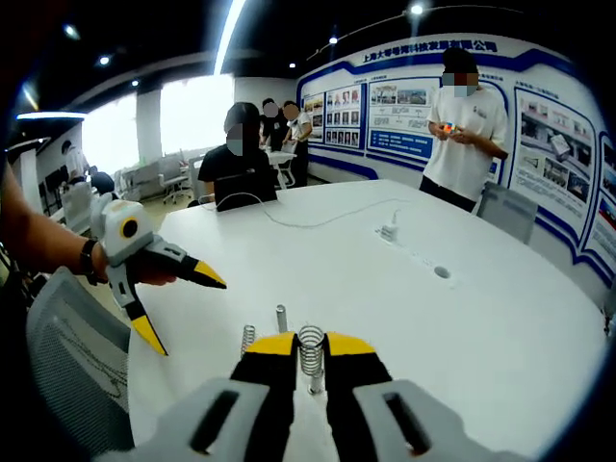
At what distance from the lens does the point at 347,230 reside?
1.747ft

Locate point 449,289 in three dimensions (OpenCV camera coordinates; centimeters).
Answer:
(27.3, 10.1, 32.3)

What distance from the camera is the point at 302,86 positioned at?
3.784m

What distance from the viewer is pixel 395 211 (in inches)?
26.34

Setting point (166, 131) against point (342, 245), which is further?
point (166, 131)

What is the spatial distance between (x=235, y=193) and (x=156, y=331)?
0.515 meters

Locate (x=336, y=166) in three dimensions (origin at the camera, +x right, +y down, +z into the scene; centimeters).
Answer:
(46.4, -134.1, 360.4)

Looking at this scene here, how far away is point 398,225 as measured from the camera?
0.570 metres

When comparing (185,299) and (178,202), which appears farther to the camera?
(178,202)

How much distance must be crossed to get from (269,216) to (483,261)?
2.104ft

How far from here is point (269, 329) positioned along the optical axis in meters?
0.261

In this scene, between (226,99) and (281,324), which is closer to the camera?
(281,324)

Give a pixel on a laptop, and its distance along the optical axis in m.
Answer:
[243, 188], 0.654 m

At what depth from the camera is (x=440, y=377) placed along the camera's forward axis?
0.175 meters

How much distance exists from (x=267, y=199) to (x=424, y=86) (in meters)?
2.278

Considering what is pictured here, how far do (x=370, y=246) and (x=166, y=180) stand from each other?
14.770 ft

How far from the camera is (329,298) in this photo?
0.318 metres

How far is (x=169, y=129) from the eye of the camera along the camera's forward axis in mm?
3101
